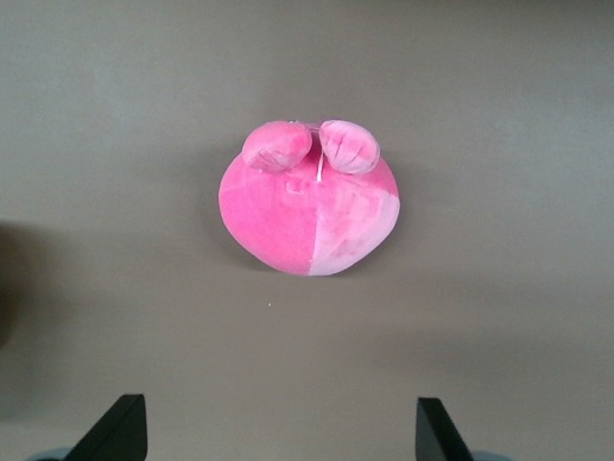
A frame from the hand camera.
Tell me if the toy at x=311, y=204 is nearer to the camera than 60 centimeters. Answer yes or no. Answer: yes
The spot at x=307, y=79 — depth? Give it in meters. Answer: 0.533 meters
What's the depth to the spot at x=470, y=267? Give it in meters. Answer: 0.561 meters
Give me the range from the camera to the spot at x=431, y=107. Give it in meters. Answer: 0.536 meters
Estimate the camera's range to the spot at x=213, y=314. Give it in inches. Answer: 22.5 inches
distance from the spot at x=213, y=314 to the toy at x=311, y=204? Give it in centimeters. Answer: 23.7 centimeters
